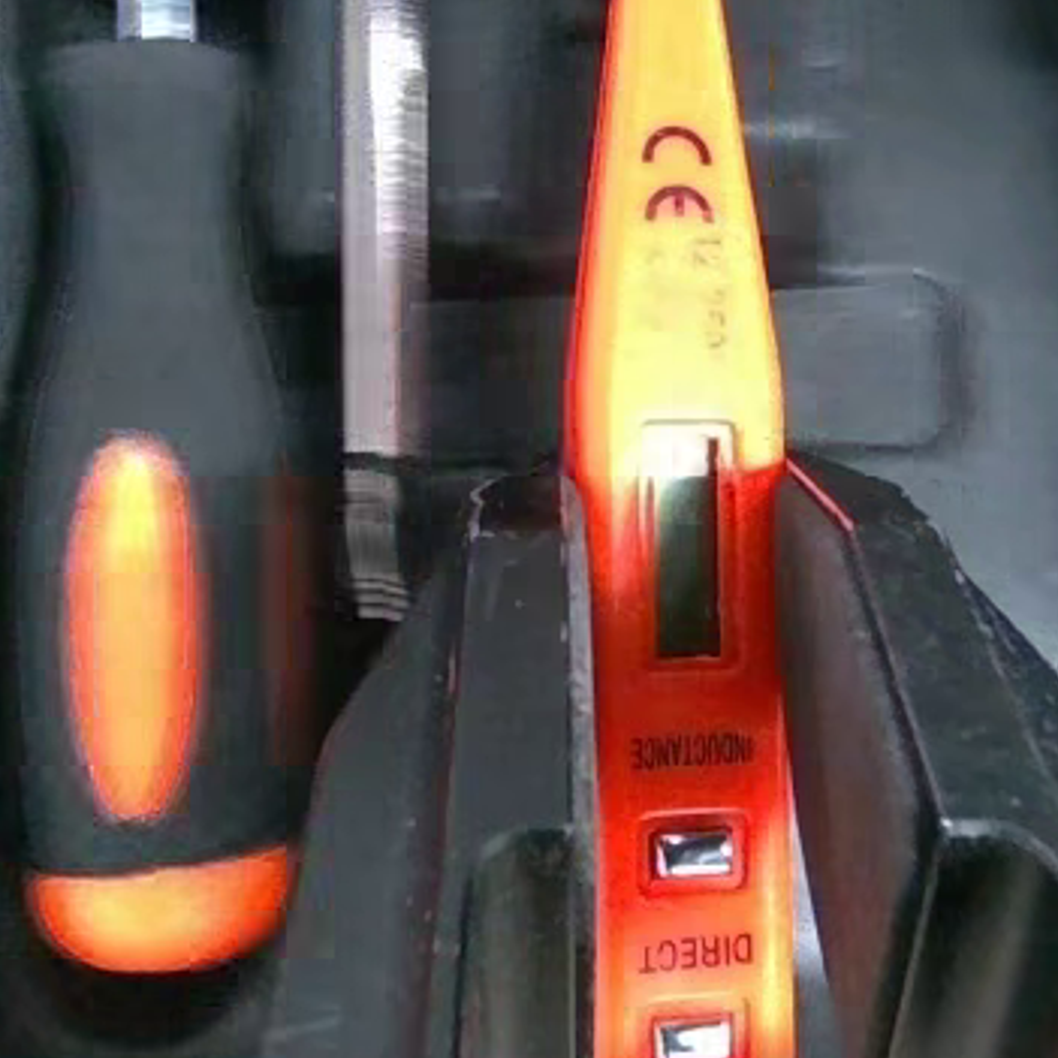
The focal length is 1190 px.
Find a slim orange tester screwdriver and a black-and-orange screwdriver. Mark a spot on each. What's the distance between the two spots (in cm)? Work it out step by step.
Slim orange tester screwdriver: at (658, 339), depth ≈ 9.1 cm
Black-and-orange screwdriver: at (140, 613), depth ≈ 9.7 cm
Offset across the image ≈ 4.7 cm
Depth offset = 9.7 - 9.1 = 0.6 cm
Straight-line distance = sqrt(offset across the image^2 + depth offset^2) = sqrt(4.7^2 + 0.6^2) = 4.7 cm
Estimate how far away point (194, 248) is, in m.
0.106
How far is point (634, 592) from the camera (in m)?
0.089
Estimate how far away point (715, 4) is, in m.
0.097
